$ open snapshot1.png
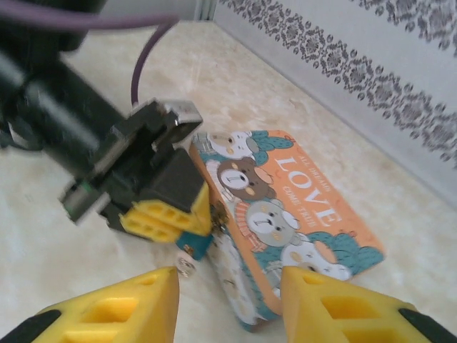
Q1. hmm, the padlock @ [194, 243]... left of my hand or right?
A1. left

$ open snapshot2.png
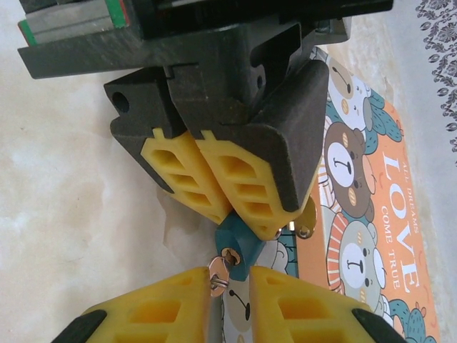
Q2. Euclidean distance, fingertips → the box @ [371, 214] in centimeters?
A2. 10.4

